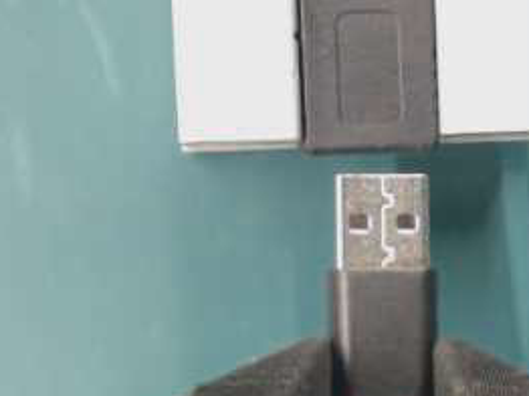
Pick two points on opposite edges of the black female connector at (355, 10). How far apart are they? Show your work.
Actual size ~ 1.7 cm
Opposite edges: (298, 12), (432, 8)
Size in pixels = sqrt((432 - 298)**2 + (12 - 8)**2) = 134 px
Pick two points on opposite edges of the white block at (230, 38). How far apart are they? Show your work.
Actual size ~ 1.5 cm
Opposite edges: (173, 41), (296, 36)
Size in pixels = sqrt((296 - 173)**2 + (41 - 36)**2) = 123 px
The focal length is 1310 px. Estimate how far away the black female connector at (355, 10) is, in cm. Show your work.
Distance from the camera = focal length * actual size / size in pixels = 1310 * 1.7 / 134 = 16.6 cm
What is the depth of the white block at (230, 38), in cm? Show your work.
Distance from the camera = focal length * actual size / size in pixels = 1310 * 1.5 / 123 = 16.0 cm
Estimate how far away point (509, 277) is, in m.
0.189
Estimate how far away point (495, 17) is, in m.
0.165
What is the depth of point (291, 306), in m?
0.185
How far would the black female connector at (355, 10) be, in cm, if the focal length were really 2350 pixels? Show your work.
Distance from the camera = focal length * actual size / size in pixels = 2350 * 1.7 / 134 = 29.8 cm
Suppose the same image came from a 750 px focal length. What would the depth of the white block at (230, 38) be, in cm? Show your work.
Distance from the camera = focal length * actual size / size in pixels = 750 * 1.5 / 123 = 9.1 cm
